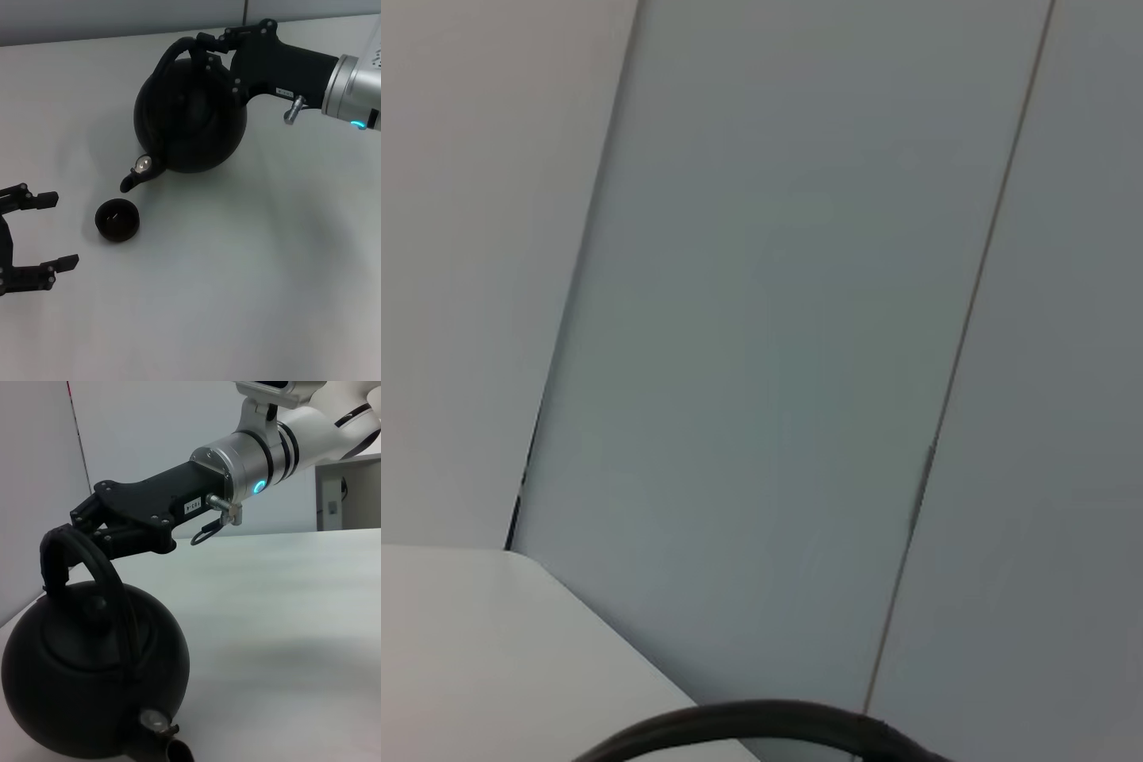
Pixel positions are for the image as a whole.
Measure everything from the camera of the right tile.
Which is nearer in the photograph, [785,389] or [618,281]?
[785,389]

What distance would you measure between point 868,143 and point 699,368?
192 millimetres

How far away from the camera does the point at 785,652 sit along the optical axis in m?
0.61

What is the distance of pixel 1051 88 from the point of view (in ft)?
1.70

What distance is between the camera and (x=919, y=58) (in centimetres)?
58.6

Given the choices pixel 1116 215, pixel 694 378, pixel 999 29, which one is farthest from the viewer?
pixel 694 378

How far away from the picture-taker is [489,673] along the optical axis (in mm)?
609

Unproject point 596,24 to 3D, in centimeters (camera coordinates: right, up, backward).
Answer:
(-12.6, 27.0, -78.7)

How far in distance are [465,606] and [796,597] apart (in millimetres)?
241

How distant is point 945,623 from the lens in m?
0.53

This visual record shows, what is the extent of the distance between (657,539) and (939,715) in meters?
0.26

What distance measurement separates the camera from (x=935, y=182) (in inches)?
22.25

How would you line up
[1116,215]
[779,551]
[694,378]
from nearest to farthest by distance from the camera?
[1116,215], [779,551], [694,378]

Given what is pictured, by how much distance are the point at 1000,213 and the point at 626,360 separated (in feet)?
1.10

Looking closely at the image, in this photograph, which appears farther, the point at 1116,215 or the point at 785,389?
the point at 785,389

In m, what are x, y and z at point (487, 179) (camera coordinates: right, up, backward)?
(-0.204, 0.149, -0.766)

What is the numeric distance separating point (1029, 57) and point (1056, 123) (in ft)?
0.14

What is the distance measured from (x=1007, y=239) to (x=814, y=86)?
192 mm

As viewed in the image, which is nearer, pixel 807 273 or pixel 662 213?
pixel 807 273

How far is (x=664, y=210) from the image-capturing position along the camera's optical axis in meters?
0.76

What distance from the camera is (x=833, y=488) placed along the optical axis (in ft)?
1.95

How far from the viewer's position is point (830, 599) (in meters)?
0.59

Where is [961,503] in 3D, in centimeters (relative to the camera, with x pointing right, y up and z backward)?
(10.2, -6.3, -52.7)
